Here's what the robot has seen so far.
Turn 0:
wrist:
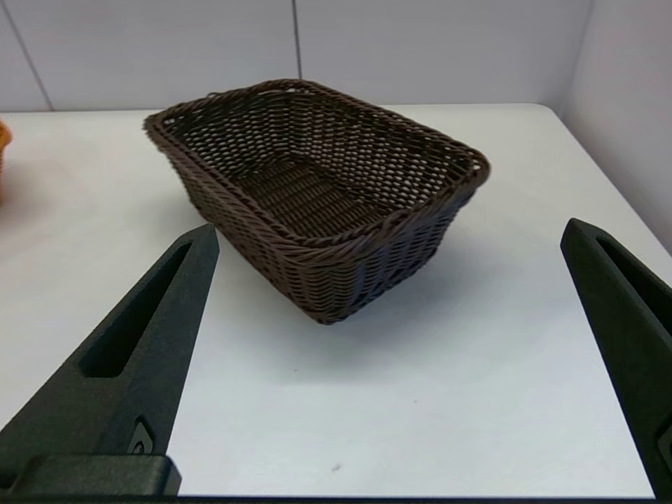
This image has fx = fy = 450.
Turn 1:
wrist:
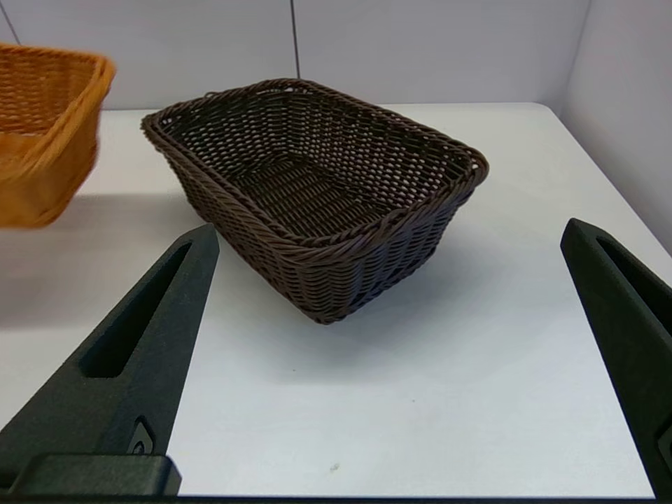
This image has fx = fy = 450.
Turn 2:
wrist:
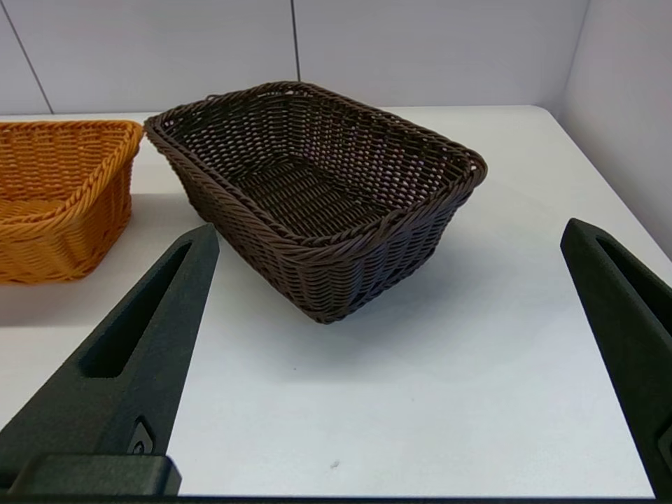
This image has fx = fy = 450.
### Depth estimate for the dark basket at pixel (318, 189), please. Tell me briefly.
About 19.5 inches from the camera.

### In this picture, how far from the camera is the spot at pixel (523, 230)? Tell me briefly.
Looks like 17.3 inches.

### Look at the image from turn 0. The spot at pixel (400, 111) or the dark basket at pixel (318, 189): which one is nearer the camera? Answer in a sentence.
I'd say the dark basket at pixel (318, 189).

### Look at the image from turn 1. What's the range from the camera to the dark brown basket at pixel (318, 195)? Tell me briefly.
Looks like 19.0 inches.

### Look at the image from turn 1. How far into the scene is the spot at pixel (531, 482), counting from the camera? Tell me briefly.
Around 9.9 inches.

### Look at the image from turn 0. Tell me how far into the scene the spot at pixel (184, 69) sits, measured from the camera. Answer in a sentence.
I'd say 26.3 inches.

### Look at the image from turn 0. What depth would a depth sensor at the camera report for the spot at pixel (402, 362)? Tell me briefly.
Approximately 12.7 inches.

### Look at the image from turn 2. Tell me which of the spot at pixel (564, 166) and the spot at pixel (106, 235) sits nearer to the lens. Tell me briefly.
Going with the spot at pixel (106, 235).

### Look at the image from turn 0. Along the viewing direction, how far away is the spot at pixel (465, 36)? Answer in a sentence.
It's 24.2 inches away.

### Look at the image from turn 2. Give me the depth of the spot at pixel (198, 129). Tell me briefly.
Roughly 18.5 inches from the viewpoint.

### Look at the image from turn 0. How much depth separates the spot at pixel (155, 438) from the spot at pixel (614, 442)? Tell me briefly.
Just about 7.2 inches.

